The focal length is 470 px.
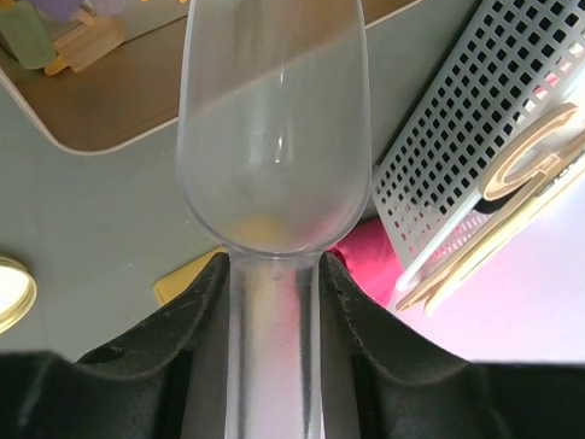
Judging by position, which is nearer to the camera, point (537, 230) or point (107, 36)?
point (107, 36)

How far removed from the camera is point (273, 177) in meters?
0.141

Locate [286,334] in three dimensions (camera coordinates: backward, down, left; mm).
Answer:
(-130, 31, 2)

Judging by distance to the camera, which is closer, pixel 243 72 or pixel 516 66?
pixel 243 72

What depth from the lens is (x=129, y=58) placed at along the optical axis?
203 millimetres

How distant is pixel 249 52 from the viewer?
0.144 m

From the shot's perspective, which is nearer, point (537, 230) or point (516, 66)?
point (516, 66)

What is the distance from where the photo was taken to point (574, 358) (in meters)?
0.574

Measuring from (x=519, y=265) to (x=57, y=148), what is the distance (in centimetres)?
56.3

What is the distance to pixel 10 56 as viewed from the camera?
18.4 centimetres

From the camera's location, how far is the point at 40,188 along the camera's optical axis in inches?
9.75

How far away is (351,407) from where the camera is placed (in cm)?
7.2

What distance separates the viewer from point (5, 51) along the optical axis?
18.2cm

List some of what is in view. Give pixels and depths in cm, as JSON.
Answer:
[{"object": "scoop", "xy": [271, 98], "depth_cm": 14.3}]

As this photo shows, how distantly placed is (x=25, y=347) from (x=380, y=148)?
33.7 cm

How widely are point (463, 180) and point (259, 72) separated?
255 millimetres

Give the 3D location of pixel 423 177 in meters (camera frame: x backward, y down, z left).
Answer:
(-0.391, -0.035, -0.109)

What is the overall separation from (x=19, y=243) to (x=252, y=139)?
0.198 metres
